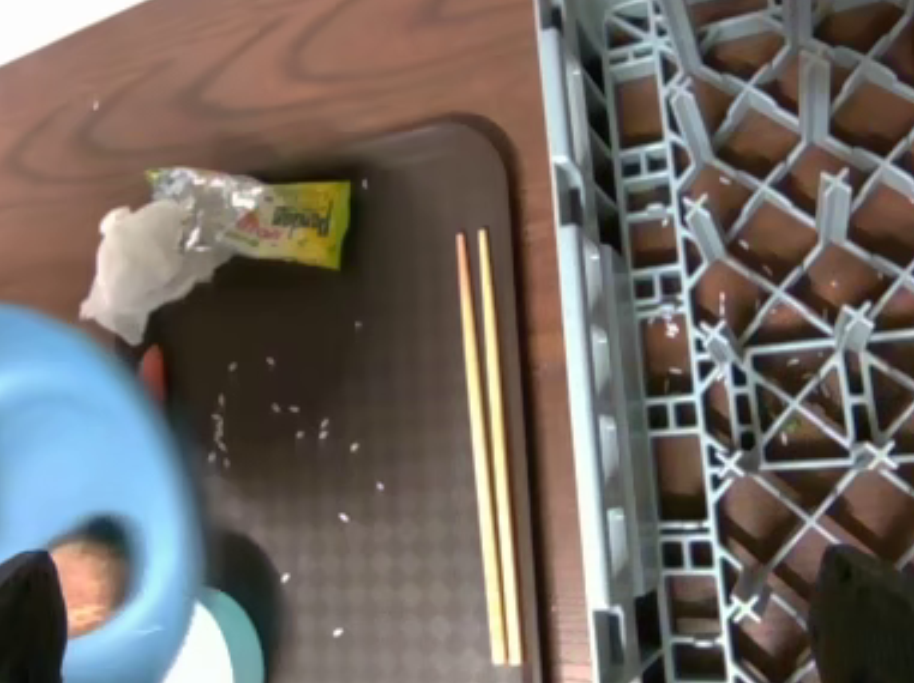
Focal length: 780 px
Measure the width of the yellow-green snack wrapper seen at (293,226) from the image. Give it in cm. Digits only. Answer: 5.0
